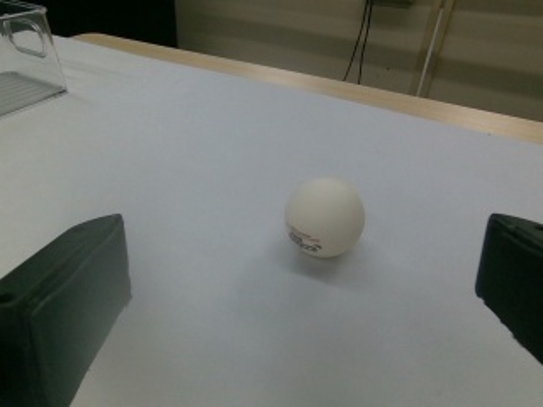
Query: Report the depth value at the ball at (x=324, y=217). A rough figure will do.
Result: approximately 7 inches
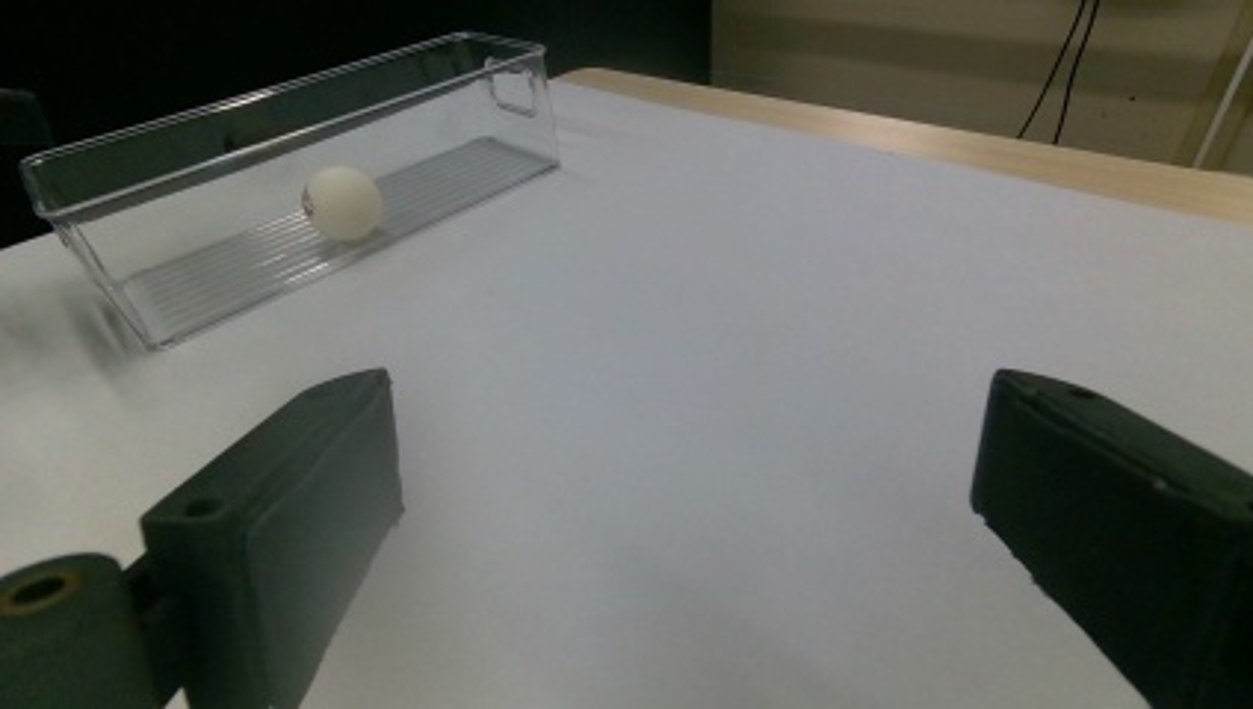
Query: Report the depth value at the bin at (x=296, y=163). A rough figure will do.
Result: approximately 12 inches
